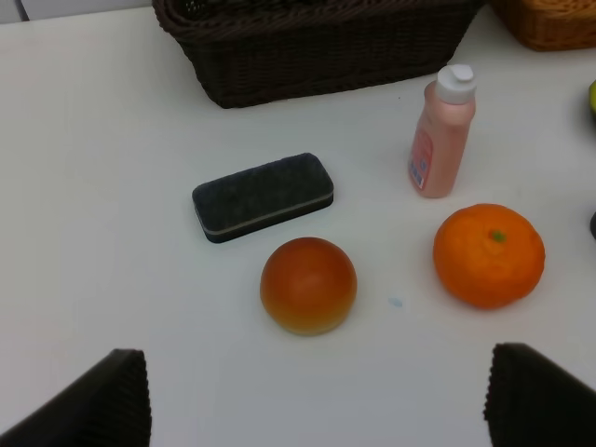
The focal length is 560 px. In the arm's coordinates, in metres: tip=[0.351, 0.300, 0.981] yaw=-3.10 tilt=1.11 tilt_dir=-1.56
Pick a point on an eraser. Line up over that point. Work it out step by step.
Eraser: at (264, 196)
Going straight down, the gripper lands: below the image
Gap right in the image ~ -0.018 m
Gap up in the image ~ 0.233 m
Image right, in the arm's axes = (cos(yaw), sin(yaw)) = (cos(-3.10), sin(-3.10)) = (-0.999, -0.042)
Image up, in the arm's axes = (-sin(yaw), cos(yaw)) = (0.042, -0.999)
Move = gap right * image right + gap up * image up = -0.018 * (-0.999, -0.042) + 0.233 * (0.042, -0.999) = (0.028, -0.232) m
Goal = tip + move = (0.351, 0.300) + (0.028, -0.232) = (0.379, 0.068) m
Distance to move = sqrt(0.028**2 + (-0.232)**2) = 0.234 m
Already lined up (within 0.02 m)? 0.234 >= 0.02, so no
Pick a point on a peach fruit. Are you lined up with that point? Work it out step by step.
Peach fruit: at (307, 284)
Going straight down, the gripper lands: below the image
Gap right in the image ~ 0.011 m
Gap up in the image ~ 0.137 m
Image right, in the arm's axes = (cos(yaw), sin(yaw)) = (cos(-3.10), sin(-3.10)) = (-0.999, -0.042)
Image up, in the arm's axes = (-sin(yaw), cos(yaw)) = (0.042, -0.999)
Move = gap right * image right + gap up * image up = 0.011 * (-0.999, -0.042) + 0.137 * (0.042, -0.999) = (-0.005, -0.137) m
Goal = tip + move = (0.351, 0.300) + (-0.005, -0.137) = (0.346, 0.163) m
Distance to move = sqrt((-0.005)**2 + (-0.137)**2) = 0.137 m
Lined up (within 0.02 m)? 0.137 >= 0.02, so no
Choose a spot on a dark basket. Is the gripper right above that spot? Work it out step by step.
Dark basket: at (318, 57)
Going straight down, the gripper lands: below the image
Gap right in the image ~ 0.022 m
Gap up in the image ~ 0.358 m
Image right, in the arm's axes = (cos(yaw), sin(yaw)) = (cos(-3.10), sin(-3.10)) = (-0.999, -0.042)
Image up, in the arm's axes = (-sin(yaw), cos(yaw)) = (0.042, -0.999)
Move = gap right * image right + gap up * image up = 0.022 * (-0.999, -0.042) + 0.358 * (0.042, -0.999) = (-0.007, -0.359) m
Goal = tip + move = (0.351, 0.300) + (-0.007, -0.359) = (0.344, -0.059) m
Distance to move = sqrt((-0.007)**2 + (-0.359)**2) = 0.359 m
Lined up (within 0.02 m)? 0.359 >= 0.02, so no
